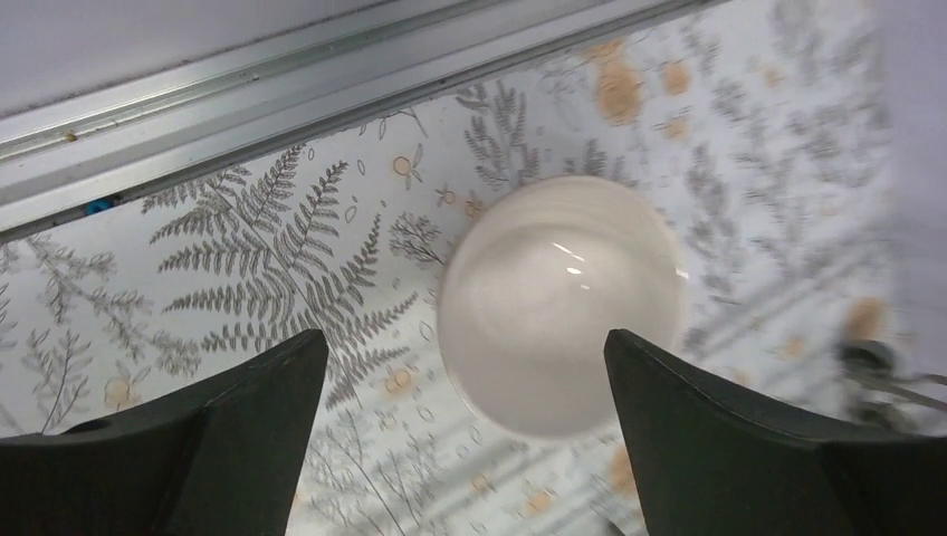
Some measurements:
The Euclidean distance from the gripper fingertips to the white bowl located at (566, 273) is 128 millimeters.
